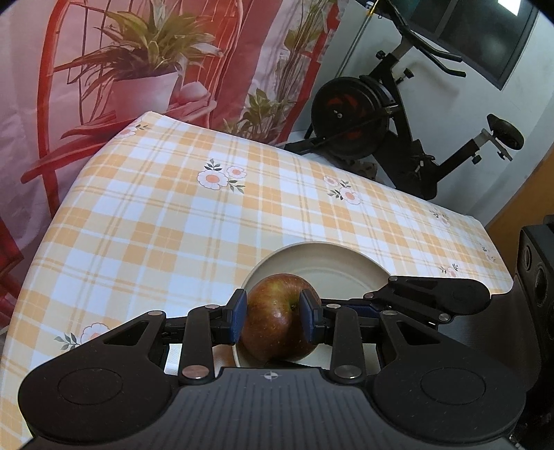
the depth at the spot at x=320, y=252? In meters, please. Reply in plain English.
=> 0.260 m or so.
the depth at the spot at x=424, y=431? In meters, please. Reply in plain English.
=> 0.034 m or so.
the depth at the spot at x=392, y=119? In meters, please. Reply in plain English.
=> 1.129 m or so.
the depth at the spot at x=93, y=96? In meters, please. Reply in plain English.
=> 0.288 m or so.
